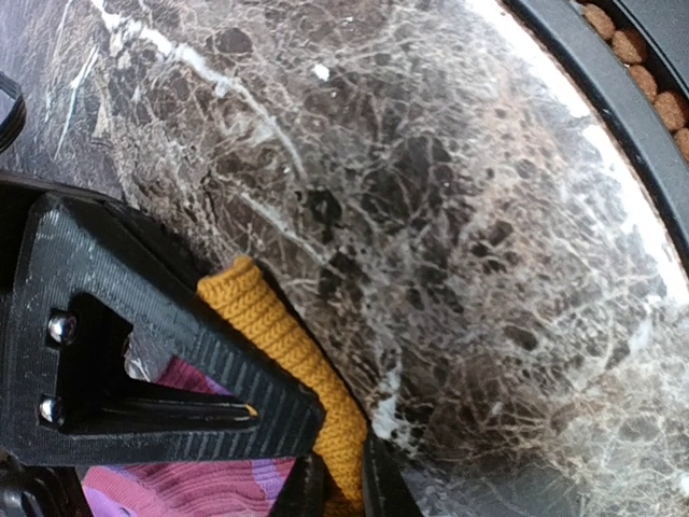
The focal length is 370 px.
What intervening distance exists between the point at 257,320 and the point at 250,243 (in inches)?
1.14

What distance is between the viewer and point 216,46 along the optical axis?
0.302 feet

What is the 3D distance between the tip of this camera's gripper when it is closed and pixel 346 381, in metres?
0.02

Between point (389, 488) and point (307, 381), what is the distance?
0.098ft

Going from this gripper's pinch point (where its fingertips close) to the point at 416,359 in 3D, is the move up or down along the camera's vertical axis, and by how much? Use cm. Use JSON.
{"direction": "up", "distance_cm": 3.1}

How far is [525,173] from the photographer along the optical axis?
6.4 centimetres

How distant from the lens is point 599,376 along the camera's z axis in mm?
63

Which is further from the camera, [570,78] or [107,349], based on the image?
[107,349]

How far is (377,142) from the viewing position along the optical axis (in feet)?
0.25

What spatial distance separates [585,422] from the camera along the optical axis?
66mm

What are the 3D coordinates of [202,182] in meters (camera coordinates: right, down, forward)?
(-0.039, -0.023, 0.103)

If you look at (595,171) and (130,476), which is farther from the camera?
(130,476)

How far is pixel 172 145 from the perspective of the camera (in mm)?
107

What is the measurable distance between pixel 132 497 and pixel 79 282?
0.543ft

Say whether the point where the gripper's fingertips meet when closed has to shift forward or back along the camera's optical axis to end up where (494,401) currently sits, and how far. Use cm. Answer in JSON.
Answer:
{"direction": "back", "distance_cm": 1.7}

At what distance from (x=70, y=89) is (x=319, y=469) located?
196mm

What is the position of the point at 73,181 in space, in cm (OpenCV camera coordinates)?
(-12.7, -3.8, 14.6)

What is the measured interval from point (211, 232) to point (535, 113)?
0.09m

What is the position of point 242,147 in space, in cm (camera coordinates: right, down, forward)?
(-2.5, -3.0, 9.4)

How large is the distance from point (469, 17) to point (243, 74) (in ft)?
0.20

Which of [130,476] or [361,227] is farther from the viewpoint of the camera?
[130,476]

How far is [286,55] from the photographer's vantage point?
8.3 centimetres

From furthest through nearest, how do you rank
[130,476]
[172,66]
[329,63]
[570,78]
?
[130,476]
[172,66]
[329,63]
[570,78]

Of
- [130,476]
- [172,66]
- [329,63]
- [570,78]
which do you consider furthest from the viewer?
[130,476]

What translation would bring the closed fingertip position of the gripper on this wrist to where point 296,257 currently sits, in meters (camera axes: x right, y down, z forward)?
(-0.012, -0.054, 0.000)

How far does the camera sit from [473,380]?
0.08 m

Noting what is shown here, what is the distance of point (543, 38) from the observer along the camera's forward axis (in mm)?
56
